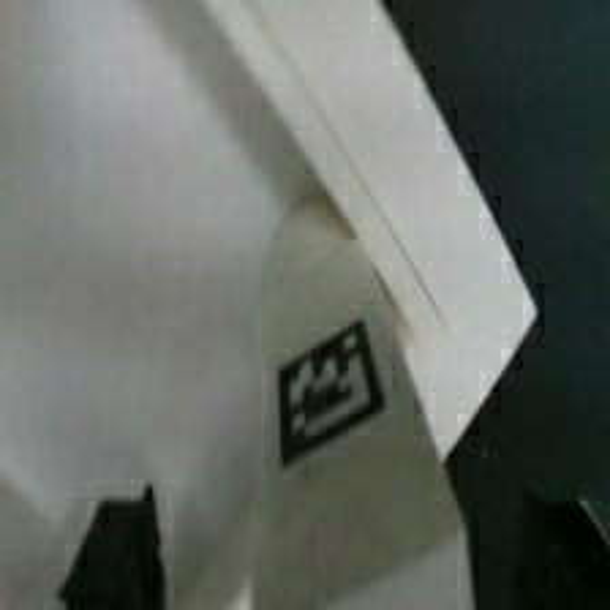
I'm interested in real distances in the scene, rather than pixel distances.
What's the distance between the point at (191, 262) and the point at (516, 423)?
~13 centimeters.

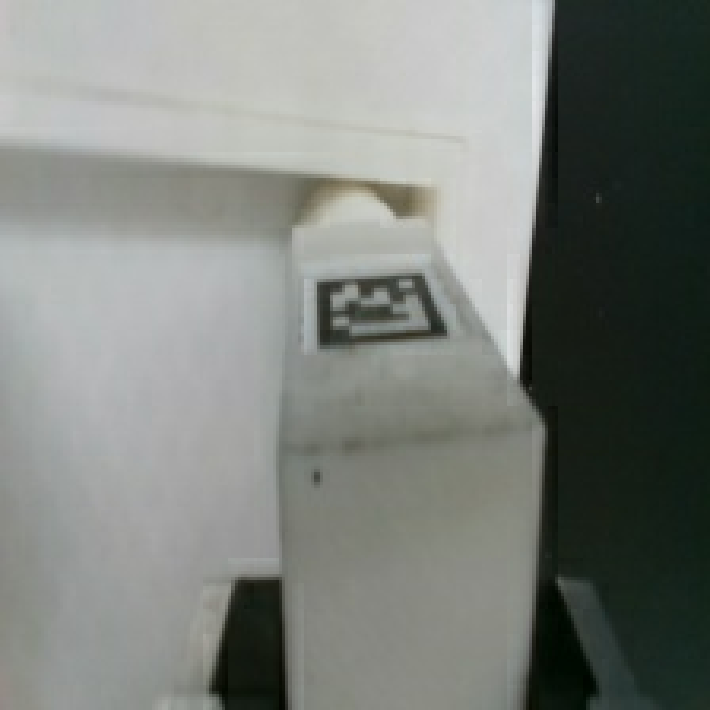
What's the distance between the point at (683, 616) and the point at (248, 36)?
~21 centimeters.

